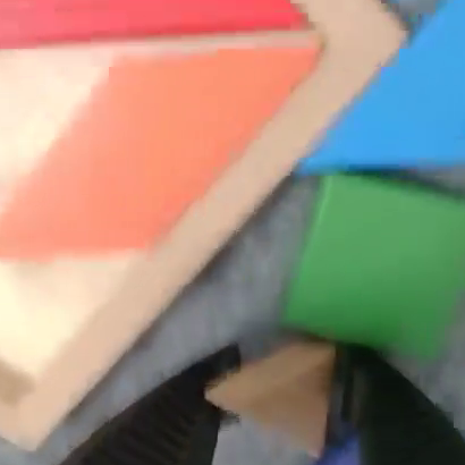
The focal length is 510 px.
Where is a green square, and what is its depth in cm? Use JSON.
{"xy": [390, 260], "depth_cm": 10.5}
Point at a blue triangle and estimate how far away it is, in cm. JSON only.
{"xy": [420, 90], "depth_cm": 9.1}
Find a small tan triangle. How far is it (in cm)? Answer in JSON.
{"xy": [279, 391], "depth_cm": 11.2}
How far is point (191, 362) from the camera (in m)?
0.127
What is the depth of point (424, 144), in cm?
9.6
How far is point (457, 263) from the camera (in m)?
0.106
